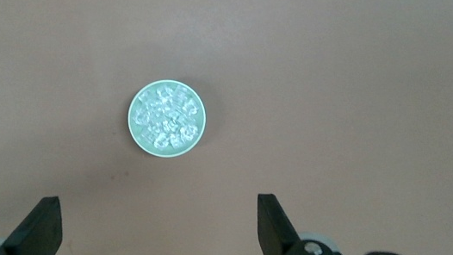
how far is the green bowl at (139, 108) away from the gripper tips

43.4 centimetres.

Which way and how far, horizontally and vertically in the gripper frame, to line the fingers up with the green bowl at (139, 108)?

Left: 6.1 centimetres, down: 4.0 centimetres.

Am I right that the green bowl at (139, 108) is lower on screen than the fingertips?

No.

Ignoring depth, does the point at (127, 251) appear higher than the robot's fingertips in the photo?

No.

